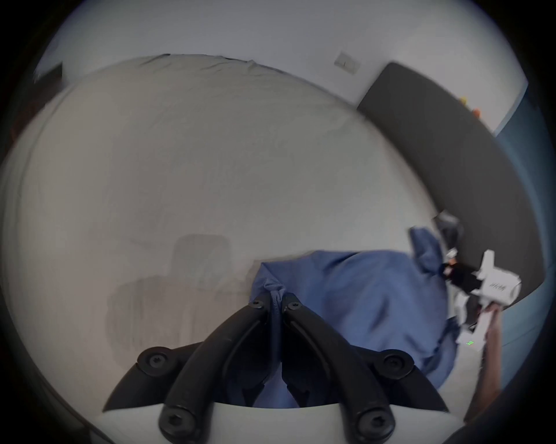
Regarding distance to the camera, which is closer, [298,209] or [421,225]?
[298,209]

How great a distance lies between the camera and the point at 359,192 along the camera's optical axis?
0.270 metres

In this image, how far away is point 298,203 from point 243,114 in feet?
0.673

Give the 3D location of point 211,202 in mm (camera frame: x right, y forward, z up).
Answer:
(-66, 153, 20)

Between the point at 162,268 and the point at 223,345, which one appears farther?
the point at 162,268

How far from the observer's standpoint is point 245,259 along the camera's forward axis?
141 mm

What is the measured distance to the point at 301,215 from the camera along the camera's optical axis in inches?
7.48

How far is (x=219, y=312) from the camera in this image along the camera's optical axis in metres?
0.111

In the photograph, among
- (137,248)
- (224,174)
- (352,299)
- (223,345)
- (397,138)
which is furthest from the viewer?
(397,138)

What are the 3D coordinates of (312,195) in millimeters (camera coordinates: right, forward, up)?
(45, 214, 36)

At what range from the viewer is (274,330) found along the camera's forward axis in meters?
0.084

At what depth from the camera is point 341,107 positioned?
2.101 ft

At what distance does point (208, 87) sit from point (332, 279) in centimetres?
46.3

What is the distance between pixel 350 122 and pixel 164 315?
723 mm

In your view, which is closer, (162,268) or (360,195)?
(162,268)

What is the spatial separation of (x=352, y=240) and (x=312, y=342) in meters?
0.172

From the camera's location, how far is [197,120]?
20.7 centimetres

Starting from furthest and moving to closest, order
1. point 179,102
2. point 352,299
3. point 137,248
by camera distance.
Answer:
point 179,102 > point 352,299 > point 137,248

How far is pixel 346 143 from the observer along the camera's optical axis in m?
0.370

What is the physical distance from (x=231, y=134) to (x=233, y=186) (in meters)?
0.104

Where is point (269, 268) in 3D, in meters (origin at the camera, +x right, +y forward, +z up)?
(-0.008, 0.141, -0.040)

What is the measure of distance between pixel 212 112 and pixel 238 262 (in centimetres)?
25.9

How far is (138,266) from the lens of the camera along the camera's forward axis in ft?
0.323
